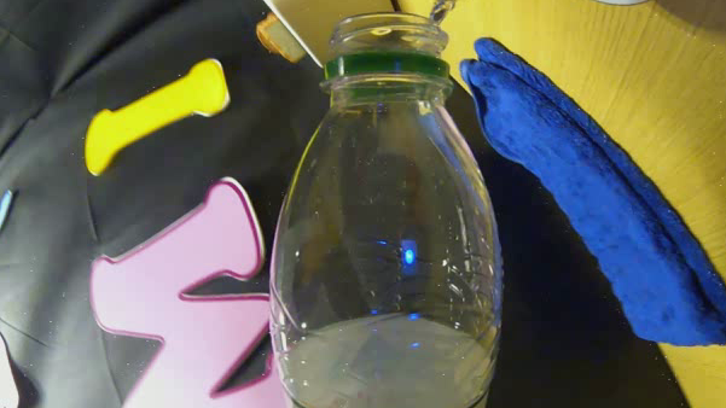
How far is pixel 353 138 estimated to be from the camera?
91 mm

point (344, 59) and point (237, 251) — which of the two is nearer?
point (344, 59)

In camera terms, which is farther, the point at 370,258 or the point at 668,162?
the point at 668,162

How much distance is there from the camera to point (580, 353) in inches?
12.66

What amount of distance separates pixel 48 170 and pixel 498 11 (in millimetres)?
842

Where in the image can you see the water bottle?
(387, 283)

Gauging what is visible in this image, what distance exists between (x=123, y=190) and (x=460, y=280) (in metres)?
0.610

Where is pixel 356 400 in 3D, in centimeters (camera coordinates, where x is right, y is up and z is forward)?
(-0.2, -5.3, 8.1)

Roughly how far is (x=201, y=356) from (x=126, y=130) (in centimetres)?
46.8

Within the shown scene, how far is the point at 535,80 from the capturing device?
303 millimetres

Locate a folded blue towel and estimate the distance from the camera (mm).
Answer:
[600, 199], 298 mm

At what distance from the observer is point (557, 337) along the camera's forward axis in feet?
1.102

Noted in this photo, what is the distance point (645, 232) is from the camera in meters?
0.242

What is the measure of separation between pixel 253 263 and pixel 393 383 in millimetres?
370

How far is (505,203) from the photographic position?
1.308 ft

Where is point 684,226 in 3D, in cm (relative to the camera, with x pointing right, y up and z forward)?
(23.0, -1.1, 20.6)

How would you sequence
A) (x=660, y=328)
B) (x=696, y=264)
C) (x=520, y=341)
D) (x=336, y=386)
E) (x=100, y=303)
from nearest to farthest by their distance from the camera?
(x=336, y=386)
(x=696, y=264)
(x=660, y=328)
(x=520, y=341)
(x=100, y=303)

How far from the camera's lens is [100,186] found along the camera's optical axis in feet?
1.844

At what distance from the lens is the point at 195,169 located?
0.507m
